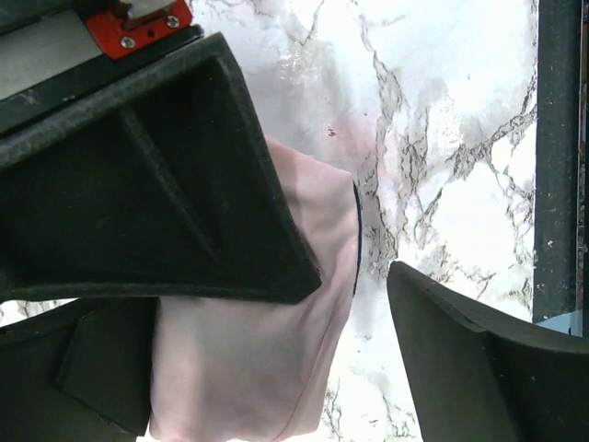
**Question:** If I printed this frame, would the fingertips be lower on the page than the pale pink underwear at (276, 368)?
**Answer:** no

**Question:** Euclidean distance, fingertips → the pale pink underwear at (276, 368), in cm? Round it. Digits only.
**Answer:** 4

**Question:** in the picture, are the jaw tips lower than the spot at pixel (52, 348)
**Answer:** no

